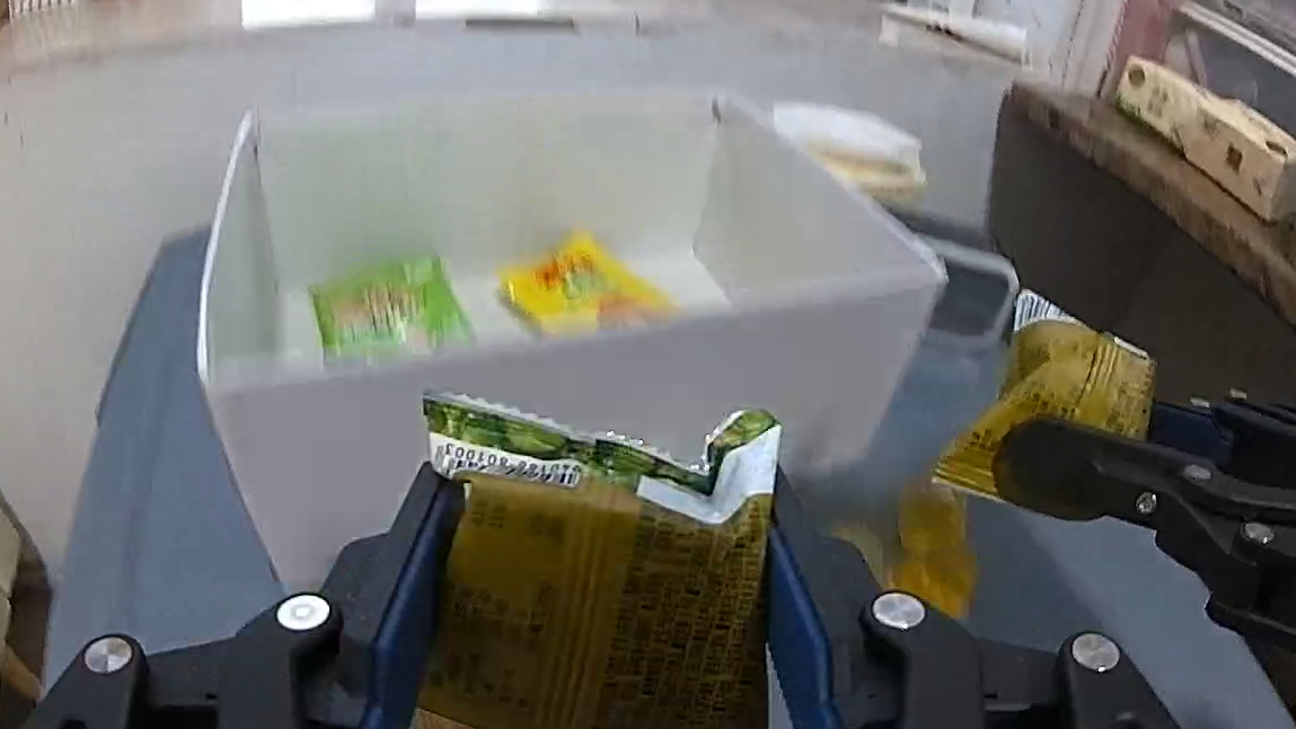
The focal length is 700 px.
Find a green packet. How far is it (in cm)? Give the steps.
Location: (391, 308)
Edges: (319, 329), (455, 295)
Size in pixels = √((455 − 319)² + (329 − 295)²) = 140 px
Physical size ≈ 7.3 cm
Depth = focal length × physical size ÷ size in pixels = 700 × 7.3 ÷ 140 = 36.5 cm
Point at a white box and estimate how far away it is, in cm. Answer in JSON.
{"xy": [761, 344], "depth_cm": 24.7}
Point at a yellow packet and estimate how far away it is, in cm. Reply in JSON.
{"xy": [580, 288], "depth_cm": 39.3}
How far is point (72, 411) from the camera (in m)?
0.562
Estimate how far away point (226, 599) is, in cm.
23.3
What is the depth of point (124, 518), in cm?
25.1
